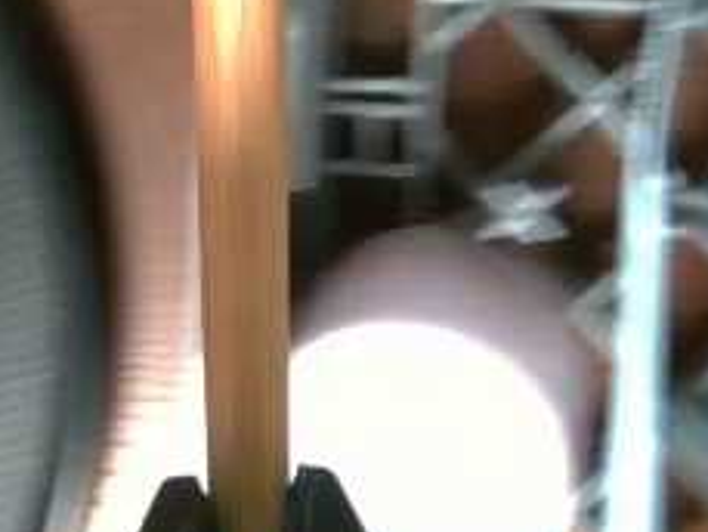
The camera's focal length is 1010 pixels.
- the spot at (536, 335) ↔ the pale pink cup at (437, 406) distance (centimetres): 3.1
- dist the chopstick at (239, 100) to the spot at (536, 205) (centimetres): 19.6
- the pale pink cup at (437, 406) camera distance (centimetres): 18.3
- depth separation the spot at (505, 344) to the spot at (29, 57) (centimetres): 9.4
